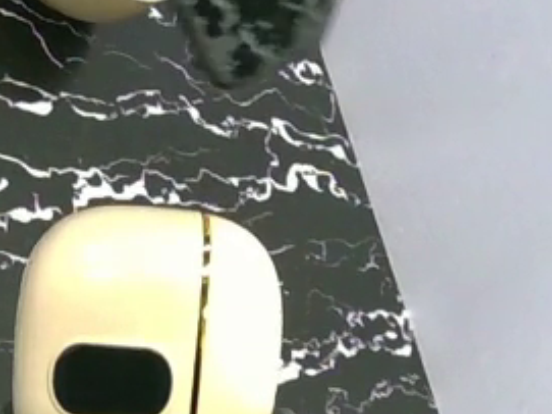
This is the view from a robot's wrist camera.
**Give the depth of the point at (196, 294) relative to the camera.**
12.5 cm.

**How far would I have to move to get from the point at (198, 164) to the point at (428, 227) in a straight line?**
22.5 cm.

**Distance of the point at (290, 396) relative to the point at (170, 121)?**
20.5 cm.

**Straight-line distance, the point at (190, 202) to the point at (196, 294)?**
41.7 cm.

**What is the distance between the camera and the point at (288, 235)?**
60.9 cm.

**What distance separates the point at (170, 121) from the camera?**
55.9 cm.

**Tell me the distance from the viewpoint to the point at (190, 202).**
53.9 cm.

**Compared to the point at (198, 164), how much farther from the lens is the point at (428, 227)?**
12.8 cm.

